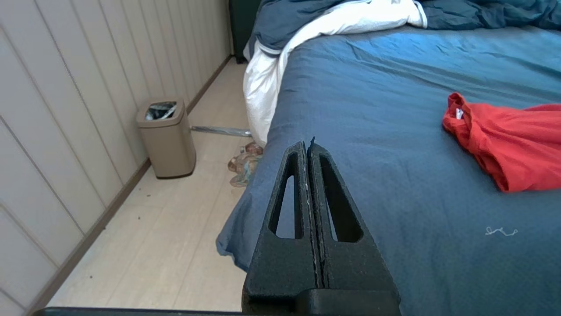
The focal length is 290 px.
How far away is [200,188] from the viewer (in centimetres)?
114.5

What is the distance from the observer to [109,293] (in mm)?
824

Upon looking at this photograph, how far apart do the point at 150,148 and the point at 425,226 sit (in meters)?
1.005

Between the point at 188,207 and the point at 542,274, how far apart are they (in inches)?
38.46

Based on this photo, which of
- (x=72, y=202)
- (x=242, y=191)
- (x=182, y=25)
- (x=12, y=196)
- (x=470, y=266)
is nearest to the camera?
(x=470, y=266)

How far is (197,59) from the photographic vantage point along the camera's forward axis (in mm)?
1650

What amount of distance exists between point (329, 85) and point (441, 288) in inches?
16.77

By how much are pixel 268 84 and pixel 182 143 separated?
1.380 feet

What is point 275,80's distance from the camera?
3.196 feet

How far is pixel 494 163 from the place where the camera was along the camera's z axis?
0.389 metres

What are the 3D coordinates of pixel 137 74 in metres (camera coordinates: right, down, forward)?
(-0.575, -0.352, 1.130)

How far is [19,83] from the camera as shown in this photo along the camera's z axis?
70.5 cm

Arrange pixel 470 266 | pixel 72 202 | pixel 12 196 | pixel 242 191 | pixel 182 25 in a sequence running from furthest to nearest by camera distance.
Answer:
pixel 182 25 > pixel 242 191 > pixel 72 202 > pixel 12 196 > pixel 470 266

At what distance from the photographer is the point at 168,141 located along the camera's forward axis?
1096 mm

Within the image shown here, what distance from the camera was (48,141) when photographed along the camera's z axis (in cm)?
79.1

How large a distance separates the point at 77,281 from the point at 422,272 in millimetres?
957

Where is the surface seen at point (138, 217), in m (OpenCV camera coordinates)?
(-0.515, 0.194, 1.025)

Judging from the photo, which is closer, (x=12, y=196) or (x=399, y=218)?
(x=399, y=218)

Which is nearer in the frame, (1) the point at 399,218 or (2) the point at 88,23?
(1) the point at 399,218

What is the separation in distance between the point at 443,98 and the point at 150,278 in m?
0.908

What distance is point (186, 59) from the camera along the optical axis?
1510mm

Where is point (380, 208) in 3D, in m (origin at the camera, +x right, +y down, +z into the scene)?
(0.138, 0.063, 0.400)
